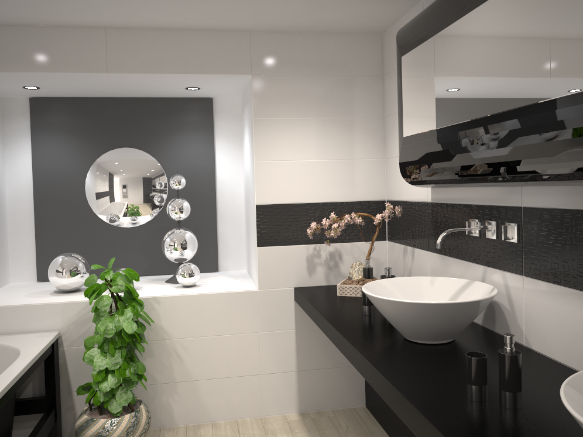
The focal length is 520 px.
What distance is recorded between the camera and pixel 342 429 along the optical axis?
3.26 meters

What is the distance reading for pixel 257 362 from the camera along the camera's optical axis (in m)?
3.43

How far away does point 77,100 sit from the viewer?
3913 millimetres

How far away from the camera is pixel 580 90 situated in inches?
53.9

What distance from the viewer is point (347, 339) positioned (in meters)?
2.25

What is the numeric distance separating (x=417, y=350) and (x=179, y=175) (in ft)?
7.51

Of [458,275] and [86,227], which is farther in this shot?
[86,227]

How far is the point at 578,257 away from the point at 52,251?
353cm

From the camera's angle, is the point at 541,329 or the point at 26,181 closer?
the point at 541,329

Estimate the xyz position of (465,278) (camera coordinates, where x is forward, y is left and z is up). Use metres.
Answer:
(2.53, -0.85, -0.29)

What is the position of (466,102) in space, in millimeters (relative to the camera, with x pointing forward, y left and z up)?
(1944, -658, 437)

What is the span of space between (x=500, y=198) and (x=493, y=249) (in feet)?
0.76

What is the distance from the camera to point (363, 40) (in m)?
3.45

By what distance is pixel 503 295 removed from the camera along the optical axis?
2.22 meters

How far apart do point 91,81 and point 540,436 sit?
125 inches

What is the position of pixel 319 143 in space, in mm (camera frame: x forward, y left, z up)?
(3432, -185, 502)

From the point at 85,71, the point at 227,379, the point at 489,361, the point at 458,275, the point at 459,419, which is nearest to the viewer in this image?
the point at 459,419

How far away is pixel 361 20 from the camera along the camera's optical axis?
10.4ft

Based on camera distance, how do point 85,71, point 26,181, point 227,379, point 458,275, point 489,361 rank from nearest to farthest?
point 489,361 < point 458,275 < point 85,71 < point 227,379 < point 26,181

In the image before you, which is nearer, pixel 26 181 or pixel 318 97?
pixel 318 97

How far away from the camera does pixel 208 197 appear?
4.13m

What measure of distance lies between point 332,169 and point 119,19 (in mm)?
1600

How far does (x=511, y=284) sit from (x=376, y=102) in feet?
5.69
